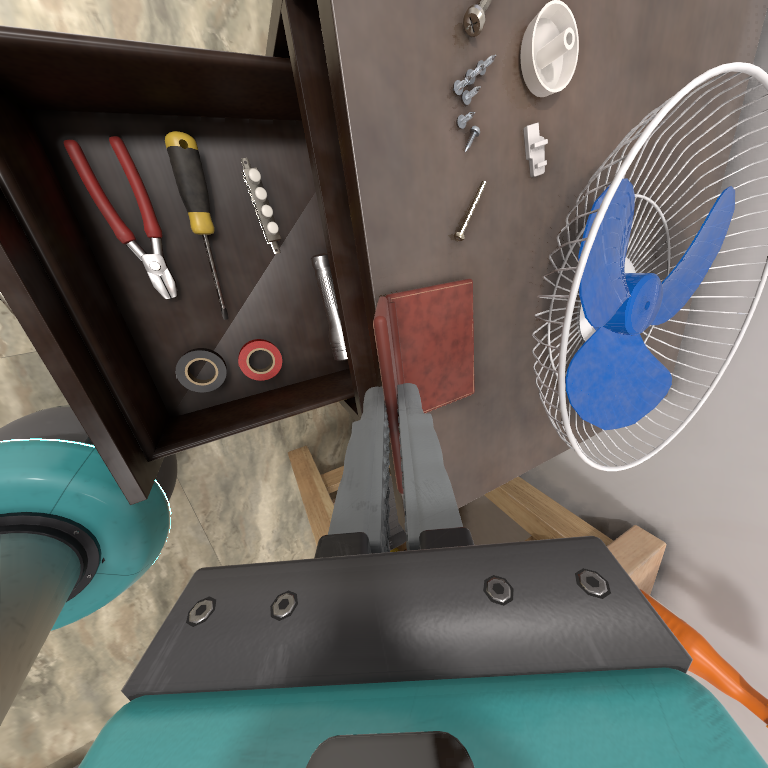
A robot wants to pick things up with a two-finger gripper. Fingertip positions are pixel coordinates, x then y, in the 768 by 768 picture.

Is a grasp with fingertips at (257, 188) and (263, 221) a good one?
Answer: No

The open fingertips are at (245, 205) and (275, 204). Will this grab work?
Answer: Yes

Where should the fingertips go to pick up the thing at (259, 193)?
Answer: [[247, 210], [276, 204]]

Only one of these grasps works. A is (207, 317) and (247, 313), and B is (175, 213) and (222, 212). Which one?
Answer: B

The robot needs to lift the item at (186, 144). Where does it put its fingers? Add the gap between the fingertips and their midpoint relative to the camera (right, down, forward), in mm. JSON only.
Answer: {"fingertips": [[167, 214], [230, 206]], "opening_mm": 74, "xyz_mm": [-236, -222, 377]}

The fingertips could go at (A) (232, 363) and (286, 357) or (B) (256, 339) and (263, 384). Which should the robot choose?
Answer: A

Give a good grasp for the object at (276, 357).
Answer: [[232, 366], [286, 351]]

